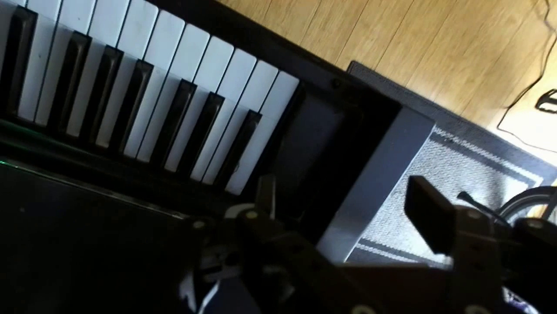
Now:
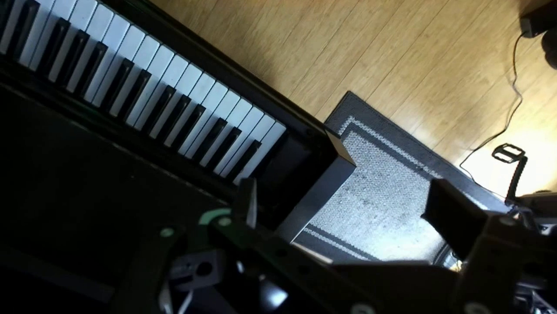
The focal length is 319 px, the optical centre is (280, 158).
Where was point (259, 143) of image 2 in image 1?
[258, 114]
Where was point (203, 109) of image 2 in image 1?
[150, 67]
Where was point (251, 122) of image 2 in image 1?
[238, 79]
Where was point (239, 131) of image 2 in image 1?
[220, 99]
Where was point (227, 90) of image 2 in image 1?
[185, 24]
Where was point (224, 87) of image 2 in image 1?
[179, 19]
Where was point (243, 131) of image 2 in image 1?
[228, 97]
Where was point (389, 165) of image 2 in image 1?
hidden
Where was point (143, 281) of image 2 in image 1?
on the gripper
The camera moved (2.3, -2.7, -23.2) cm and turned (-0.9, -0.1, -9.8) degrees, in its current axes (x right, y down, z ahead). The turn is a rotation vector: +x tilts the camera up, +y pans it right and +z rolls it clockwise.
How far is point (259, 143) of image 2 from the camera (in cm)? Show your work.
Match in image 1: (258, 114)
Lens distortion: small
Corrected for the turn = (258, 114) rotated by (0.9, 0.1, 9.8) degrees = (267, 106)
Parallax in y = 106 − 143 = -37 px
Pixels from centre = 106 − 158 = -52 px
Depth = (focal length × move down − pixels from centre × move ahead) ÷ parallax = (319 × (-2.7) − (-52) × (-23.2)) ÷ (-37) = (-861.3 − 1206.4) ÷ (-37) = -2067.7 ÷ (-37) = 55.9 cm
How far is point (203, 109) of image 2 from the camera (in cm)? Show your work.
Match in image 1: (150, 67)
Lens distortion: small
Corrected for the turn = (150, 67) rotated by (0.9, 0.1, 9.8) degrees = (168, 41)
Parallax in y = 41 − 109 = -68 px
Pixels from centre = 41 − 158 = -117 px
Depth = (focal length × move down − pixels from centre × move ahead) ÷ parallax = (319 × (-2.7) − (-117) × (-23.2)) ÷ (-68) = (-861.3 − 2714.4) ÷ (-68) = -3575.7 ÷ (-68) = 52.6 cm
